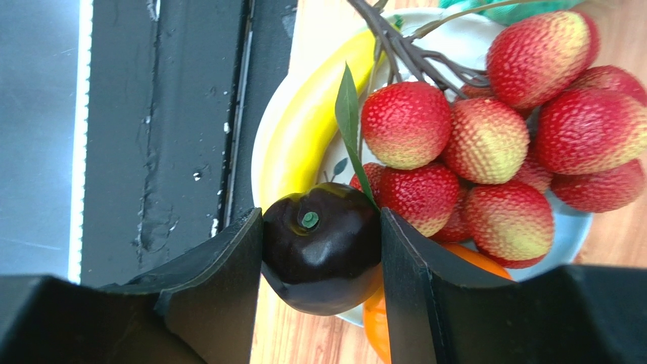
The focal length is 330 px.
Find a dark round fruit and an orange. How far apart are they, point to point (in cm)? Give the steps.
Dark round fruit: at (323, 246), depth ≈ 12.9 cm
Orange: at (376, 322), depth ≈ 17.6 cm
Offset in the image plane ≈ 5.9 cm
Depth offset = 17.6 - 12.9 = 4.7 cm
Straight-line distance = sqrt(offset in the image plane^2 + depth offset^2) = sqrt(5.9^2 + 4.7^2) = 7.5 cm
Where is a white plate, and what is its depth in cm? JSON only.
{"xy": [562, 235], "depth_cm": 19.5}
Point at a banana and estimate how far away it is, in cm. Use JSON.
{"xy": [304, 121], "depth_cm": 19.2}
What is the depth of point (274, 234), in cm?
13.9
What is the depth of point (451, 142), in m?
0.141
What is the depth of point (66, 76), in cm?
25.3
